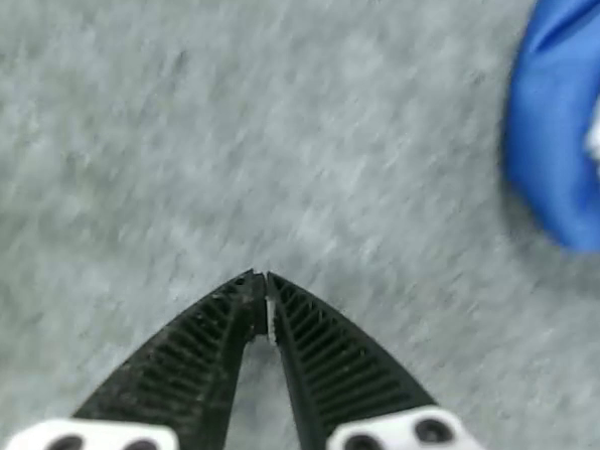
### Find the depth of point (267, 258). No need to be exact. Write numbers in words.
Fourteen centimetres

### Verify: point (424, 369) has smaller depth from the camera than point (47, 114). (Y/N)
N

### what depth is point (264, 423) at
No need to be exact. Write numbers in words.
Fourteen centimetres

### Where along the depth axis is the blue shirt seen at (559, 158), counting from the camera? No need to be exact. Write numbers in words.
Thirteen centimetres

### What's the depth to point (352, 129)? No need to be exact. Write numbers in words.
Fourteen centimetres

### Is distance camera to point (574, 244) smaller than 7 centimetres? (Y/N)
N

